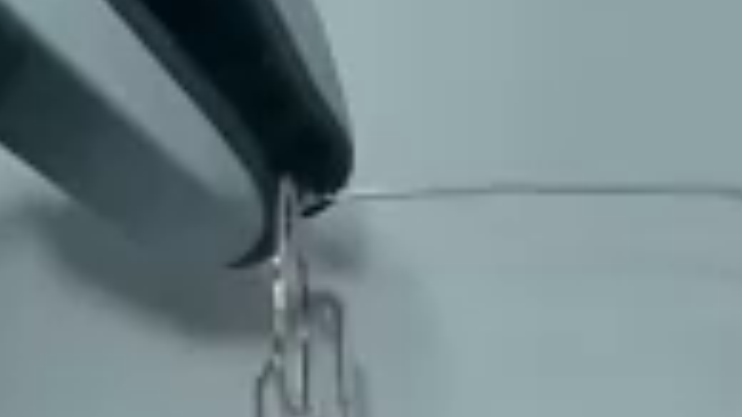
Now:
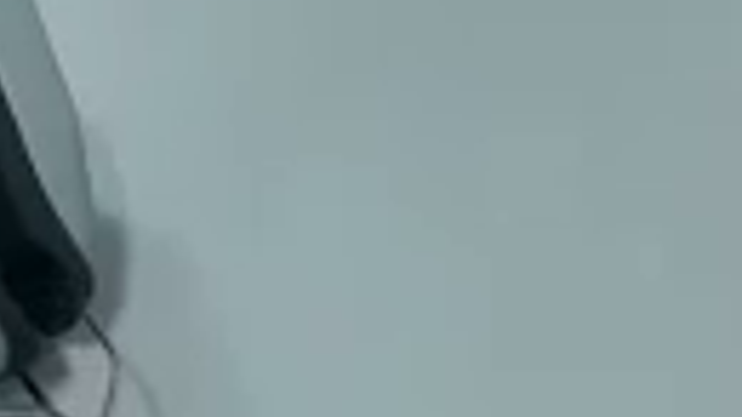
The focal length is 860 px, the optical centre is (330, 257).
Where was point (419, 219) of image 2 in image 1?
[647, 241]
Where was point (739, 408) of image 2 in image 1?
out of view
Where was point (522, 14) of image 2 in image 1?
out of view
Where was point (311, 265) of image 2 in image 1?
[551, 262]
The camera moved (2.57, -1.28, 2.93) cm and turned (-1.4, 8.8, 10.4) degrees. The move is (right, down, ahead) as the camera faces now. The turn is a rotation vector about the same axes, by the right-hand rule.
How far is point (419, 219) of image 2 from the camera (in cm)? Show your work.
In image 1: (647, 241)
Lens distortion: too large to triangulate
Depth ≈ 19.8 cm
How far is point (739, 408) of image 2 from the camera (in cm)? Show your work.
In image 1: out of view, so can't triangulate
Depth ≈ 14.7 cm
